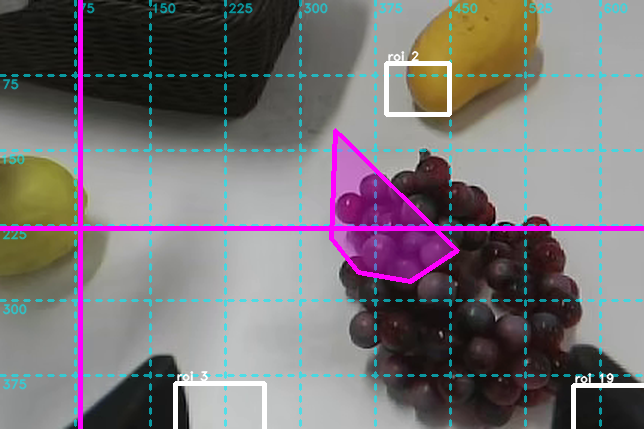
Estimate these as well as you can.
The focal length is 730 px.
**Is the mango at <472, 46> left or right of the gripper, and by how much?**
right 2.4 inches

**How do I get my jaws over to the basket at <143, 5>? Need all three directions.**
left 4.6 inches, up 1.4 inches and forward 12.2 inches

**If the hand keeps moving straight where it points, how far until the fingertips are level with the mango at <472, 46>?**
13.0 inches

